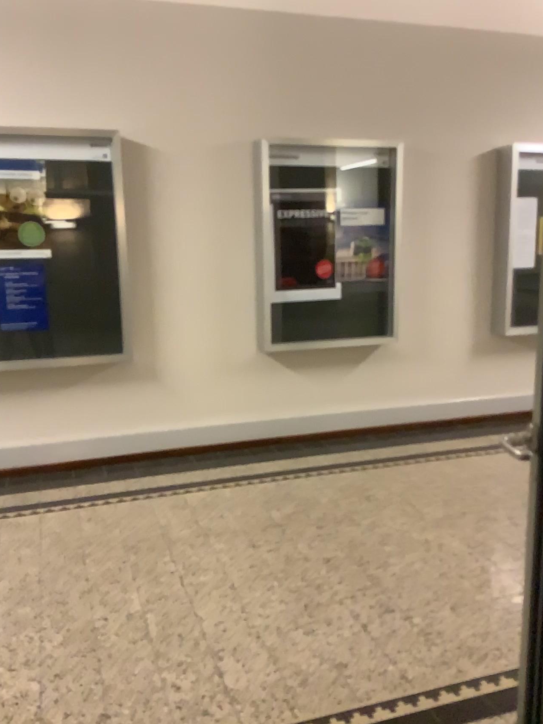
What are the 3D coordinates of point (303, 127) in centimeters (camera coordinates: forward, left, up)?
(476, -23, 168)

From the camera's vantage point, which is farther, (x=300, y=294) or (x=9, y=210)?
(x=300, y=294)

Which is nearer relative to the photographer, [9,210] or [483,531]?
[483,531]

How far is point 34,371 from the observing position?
441cm

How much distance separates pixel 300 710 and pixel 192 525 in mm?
1548

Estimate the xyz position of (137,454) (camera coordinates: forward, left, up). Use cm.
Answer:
(472, 94, -65)

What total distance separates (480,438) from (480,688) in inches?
112

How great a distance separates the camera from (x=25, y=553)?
3.28 metres

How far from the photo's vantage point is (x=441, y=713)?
2.18 meters

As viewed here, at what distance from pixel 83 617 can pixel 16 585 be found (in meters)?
0.45

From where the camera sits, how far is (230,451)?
482 centimetres

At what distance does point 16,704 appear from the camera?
2220 mm

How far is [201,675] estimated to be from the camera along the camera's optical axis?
2.37 metres

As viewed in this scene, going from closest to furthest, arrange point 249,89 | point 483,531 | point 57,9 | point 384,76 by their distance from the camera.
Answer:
point 483,531 → point 57,9 → point 249,89 → point 384,76

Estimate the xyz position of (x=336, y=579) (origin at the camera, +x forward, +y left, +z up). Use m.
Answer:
(3.03, -0.29, -0.98)

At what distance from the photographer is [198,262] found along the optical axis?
468cm

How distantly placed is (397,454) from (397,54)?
2937 mm

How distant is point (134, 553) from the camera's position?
10.8ft

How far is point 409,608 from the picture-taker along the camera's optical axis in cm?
278

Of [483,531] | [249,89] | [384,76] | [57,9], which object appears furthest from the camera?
[384,76]

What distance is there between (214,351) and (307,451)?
3.23ft

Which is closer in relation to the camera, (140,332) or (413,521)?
(413,521)

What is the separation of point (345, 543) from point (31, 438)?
7.35ft
